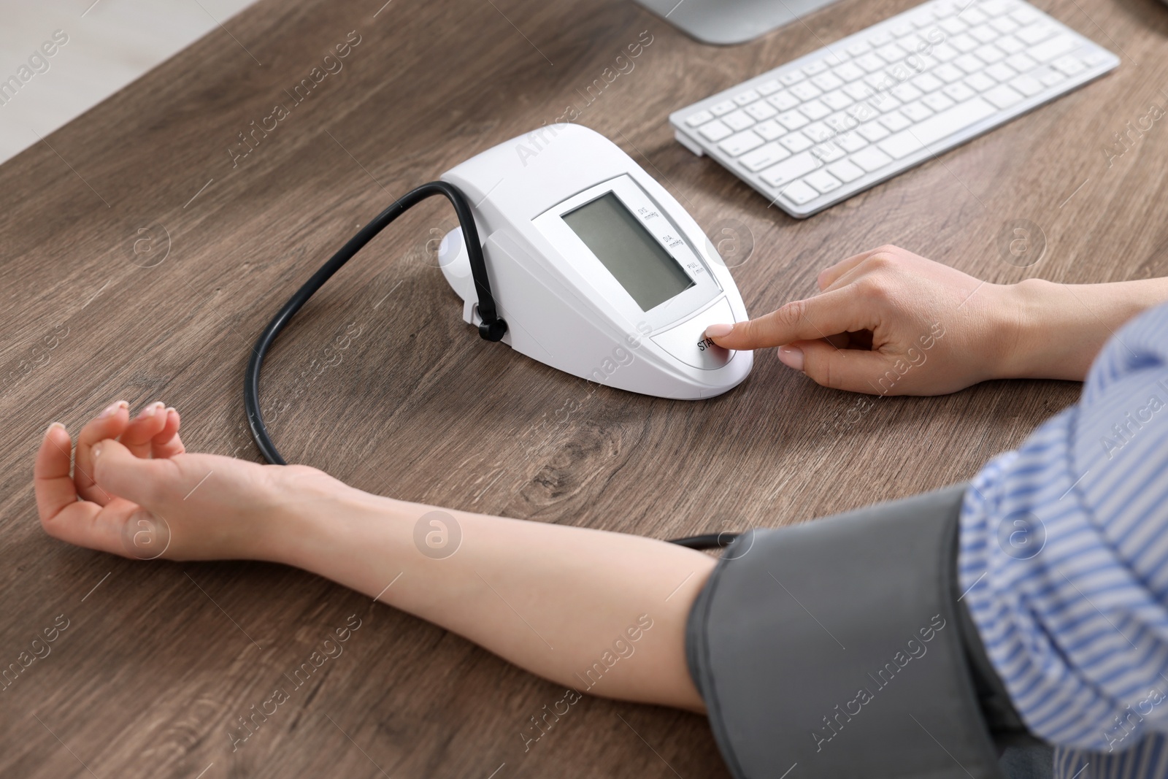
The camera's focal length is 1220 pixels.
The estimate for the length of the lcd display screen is 0.07 m.
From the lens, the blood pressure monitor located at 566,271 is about 0.59 m away.
